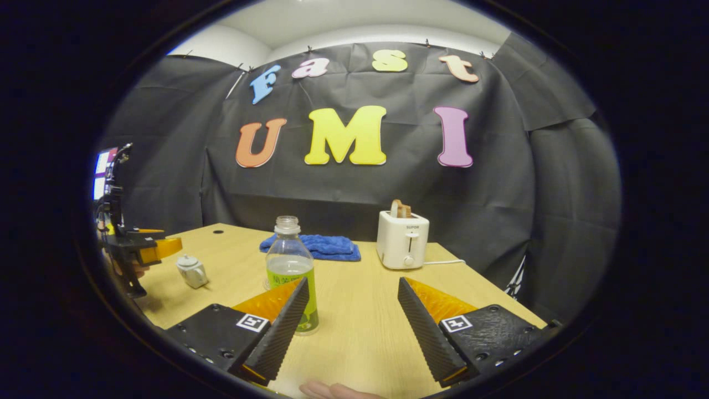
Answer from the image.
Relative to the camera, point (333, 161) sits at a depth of 75.0 cm.
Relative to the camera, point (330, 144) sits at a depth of 74.8 cm.
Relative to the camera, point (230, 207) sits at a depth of 87.7 cm.
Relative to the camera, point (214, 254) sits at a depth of 45.0 cm.
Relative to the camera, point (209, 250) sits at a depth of 47.2 cm.
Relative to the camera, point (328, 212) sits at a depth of 77.1 cm.
